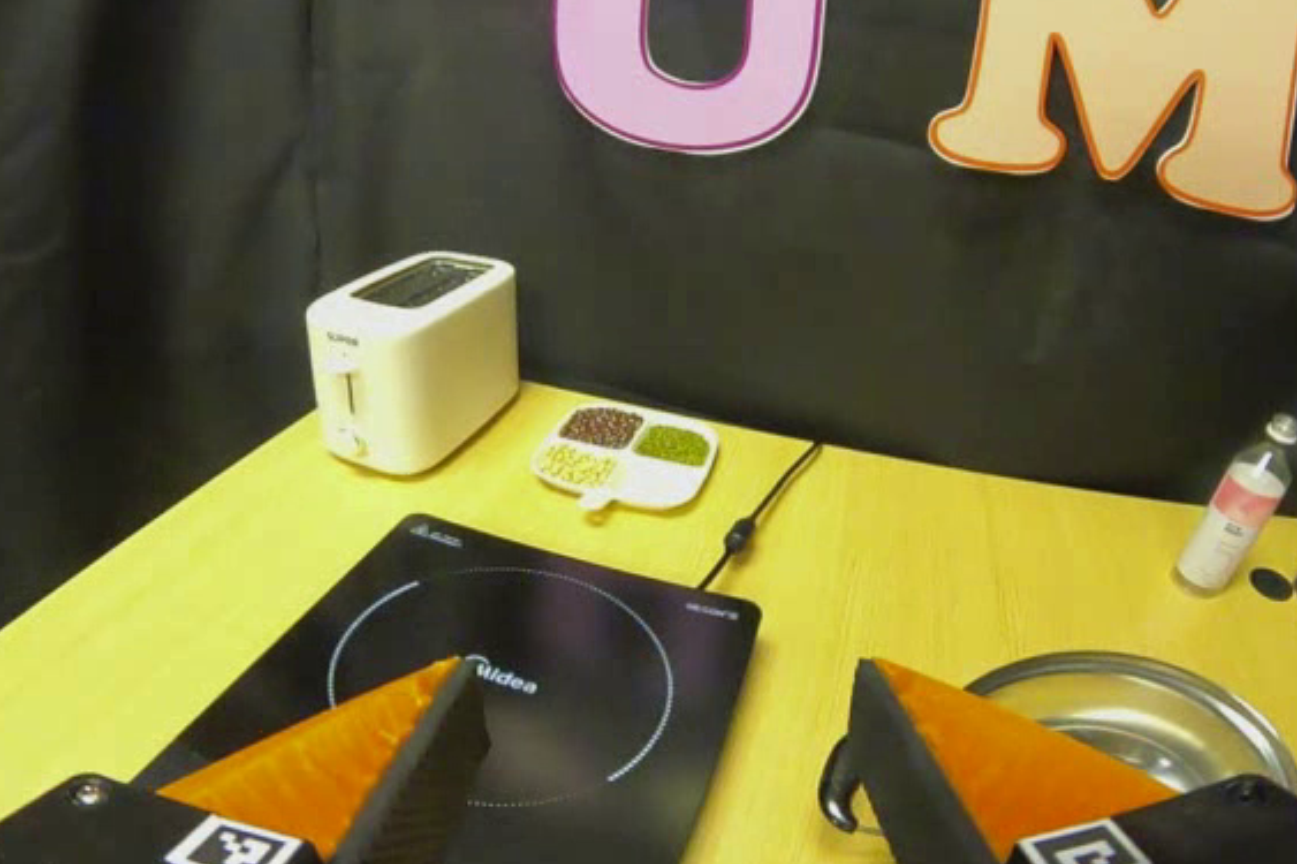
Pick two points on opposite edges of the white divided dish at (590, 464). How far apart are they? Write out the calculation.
Real size ≈ 15.8 cm
Edge pixels: (543, 441), (704, 482)
Size in the image = √((704 - 543)² + (482 - 441)²) = 166 px
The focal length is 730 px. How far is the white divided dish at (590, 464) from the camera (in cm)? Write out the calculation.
Distance = focal length · real size / size in the image = 730 · 15.8 / 166 = 69.5 cm
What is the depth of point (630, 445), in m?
0.694
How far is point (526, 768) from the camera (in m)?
0.322
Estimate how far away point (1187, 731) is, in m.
0.327
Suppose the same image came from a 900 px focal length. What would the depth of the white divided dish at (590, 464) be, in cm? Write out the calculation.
Distance = focal length · real size / size in the image = 900 · 15.8 / 166 = 85.7 cm
